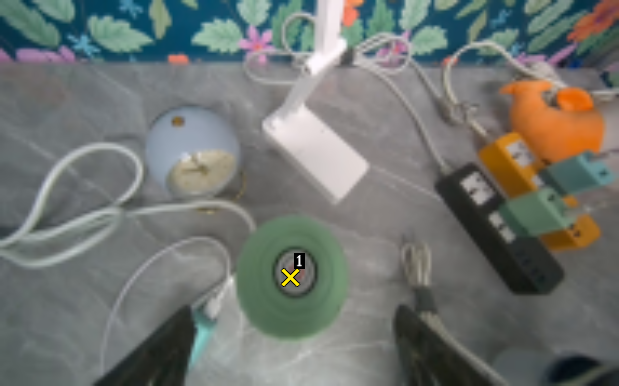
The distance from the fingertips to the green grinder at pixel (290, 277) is 45 mm.
